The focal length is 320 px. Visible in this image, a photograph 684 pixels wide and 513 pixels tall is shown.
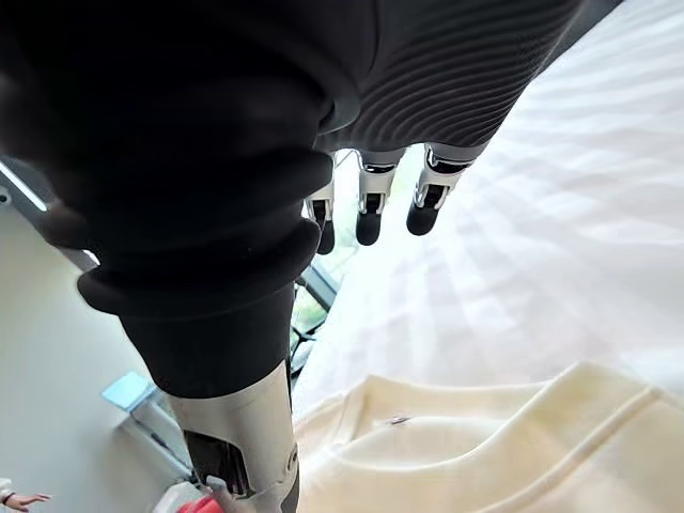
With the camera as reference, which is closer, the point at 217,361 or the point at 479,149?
the point at 217,361

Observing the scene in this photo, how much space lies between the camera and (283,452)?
0.277 feet

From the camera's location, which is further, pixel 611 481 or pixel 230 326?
pixel 611 481

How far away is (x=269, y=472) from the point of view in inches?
3.28

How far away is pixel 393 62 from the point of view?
65mm

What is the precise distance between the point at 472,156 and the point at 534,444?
0.094m

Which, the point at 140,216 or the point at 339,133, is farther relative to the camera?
the point at 339,133

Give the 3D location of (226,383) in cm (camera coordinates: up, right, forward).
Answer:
(-2.4, -2.3, 6.7)

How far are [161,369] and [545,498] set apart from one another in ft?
0.356

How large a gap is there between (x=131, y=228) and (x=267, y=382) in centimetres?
4.3

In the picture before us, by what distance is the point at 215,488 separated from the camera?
0.268 feet

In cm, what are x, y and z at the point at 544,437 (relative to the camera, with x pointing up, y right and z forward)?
(-5.3, 6.6, 10.0)

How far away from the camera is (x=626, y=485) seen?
0.265 ft

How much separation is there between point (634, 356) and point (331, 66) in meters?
0.129

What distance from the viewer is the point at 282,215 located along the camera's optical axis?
0.056 metres

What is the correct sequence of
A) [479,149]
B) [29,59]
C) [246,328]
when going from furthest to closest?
[479,149]
[246,328]
[29,59]

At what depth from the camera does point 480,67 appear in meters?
0.068

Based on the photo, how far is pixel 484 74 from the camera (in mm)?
69

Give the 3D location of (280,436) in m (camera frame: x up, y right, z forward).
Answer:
(-0.043, -0.013, 0.081)

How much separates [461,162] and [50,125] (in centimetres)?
11.1

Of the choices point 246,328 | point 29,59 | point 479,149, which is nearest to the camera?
point 29,59

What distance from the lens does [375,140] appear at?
3.87 inches

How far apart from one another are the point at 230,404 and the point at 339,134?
0.072 m
